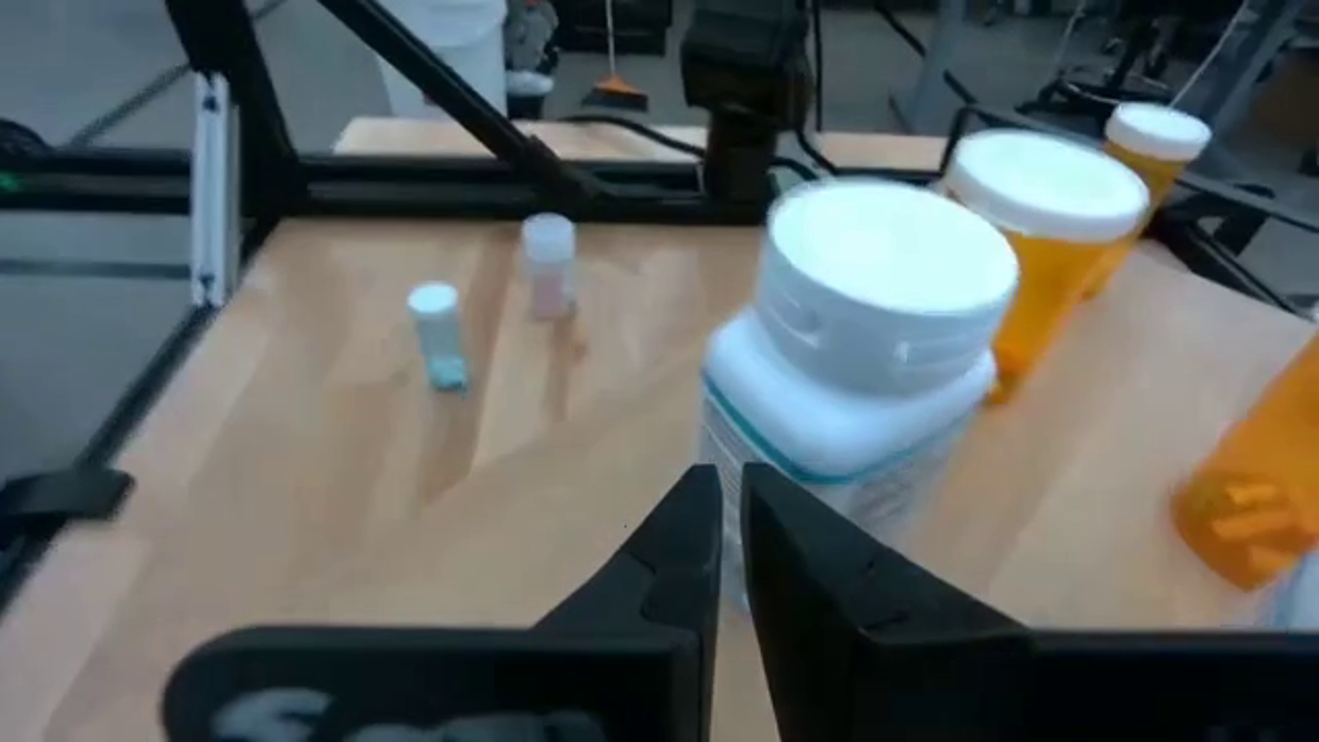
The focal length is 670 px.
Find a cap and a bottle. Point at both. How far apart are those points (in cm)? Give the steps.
Cap: pixel (1041, 184), depth ~ 15.9 cm
Bottle: pixel (850, 363), depth ~ 10.3 cm
Difference across the image ~ 7.7 cm
Depth difference = 15.9 - 10.3 = 5.6 cm
Distance = sqrt(difference across the image**2 + depth difference**2) = sqrt(7.7**2 + 5.6**2) = 9.5 cm
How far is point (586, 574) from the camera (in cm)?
15.0
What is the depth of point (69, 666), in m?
0.268
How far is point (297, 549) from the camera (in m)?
0.311
